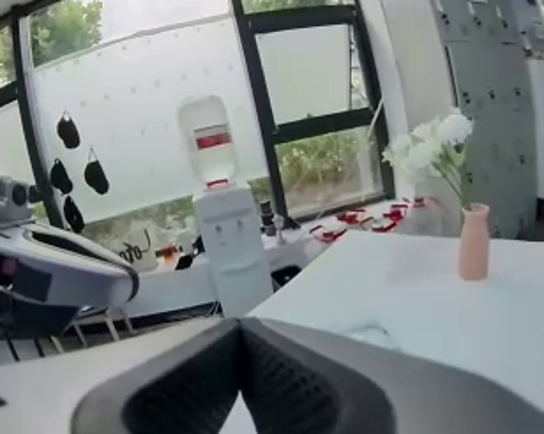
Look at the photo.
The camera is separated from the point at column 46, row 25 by 1.30 m.
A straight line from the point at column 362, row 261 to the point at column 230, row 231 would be 0.85 m long.
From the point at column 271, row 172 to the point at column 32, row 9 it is 2.33 m.
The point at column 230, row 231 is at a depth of 1.34 m.
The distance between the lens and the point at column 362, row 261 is 0.61 m.
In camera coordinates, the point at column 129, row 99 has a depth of 1.60 m.
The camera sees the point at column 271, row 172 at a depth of 1.86 m.
